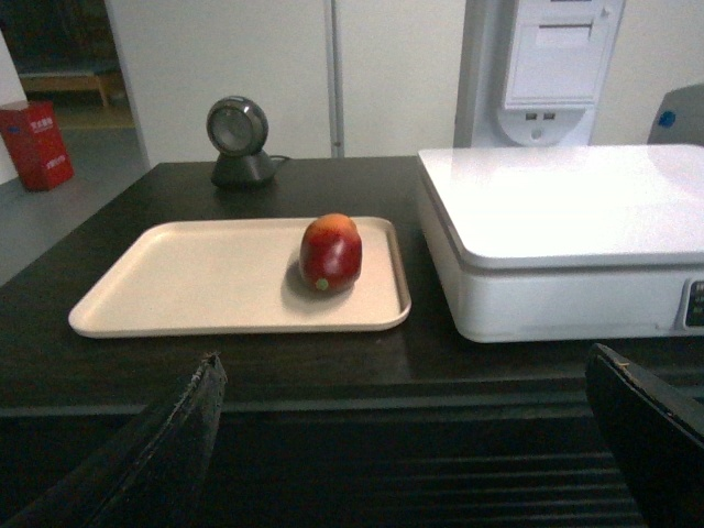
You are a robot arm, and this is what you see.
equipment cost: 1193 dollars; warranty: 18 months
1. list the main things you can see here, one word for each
tray, fruit, table, box, wall
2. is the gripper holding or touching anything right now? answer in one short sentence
no, the gripper is open and isn't holding anything.
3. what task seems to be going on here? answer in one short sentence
it looks like the gripper is getting ready to pick up the red fruit.
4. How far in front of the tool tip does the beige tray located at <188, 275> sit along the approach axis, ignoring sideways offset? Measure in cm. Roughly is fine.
32 centimeters
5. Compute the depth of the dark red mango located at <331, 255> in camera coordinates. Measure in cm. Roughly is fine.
40 centimeters
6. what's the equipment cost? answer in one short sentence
the equipment cost is 1193 dollars.
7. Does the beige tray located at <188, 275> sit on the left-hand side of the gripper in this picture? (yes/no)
yes
